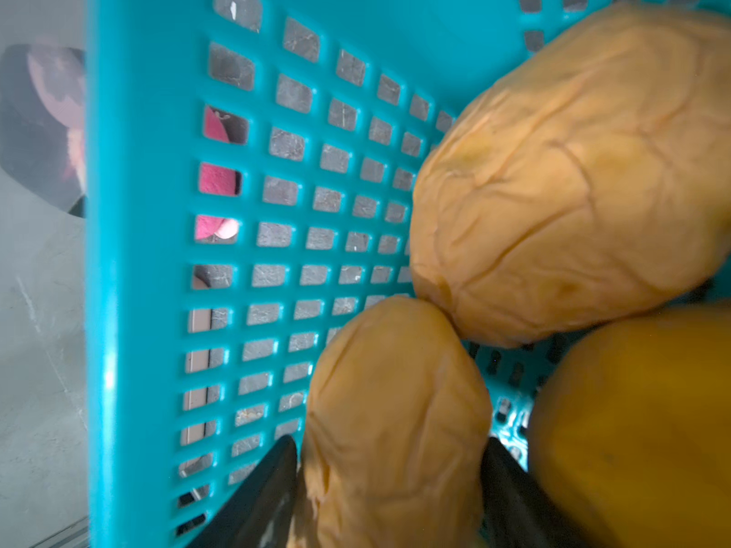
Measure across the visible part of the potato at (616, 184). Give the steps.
Actual size ≈ 5.7 cm
Edge pixels: (504, 77), (710, 275)
Apparent size = √((710 − 504)² + (275 − 77)²) = 286 px
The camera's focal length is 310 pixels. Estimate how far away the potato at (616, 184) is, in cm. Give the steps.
Depth = focal length × actual size / apparent size = 310 × 5.7 / 286 = 6.2 cm
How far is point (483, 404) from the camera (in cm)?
8.0
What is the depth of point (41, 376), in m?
0.380
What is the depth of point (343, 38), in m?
0.077
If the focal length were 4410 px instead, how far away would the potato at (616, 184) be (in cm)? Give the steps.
Depth = focal length × actual size / apparent size = 4410 × 5.7 / 286 = 87.9 cm
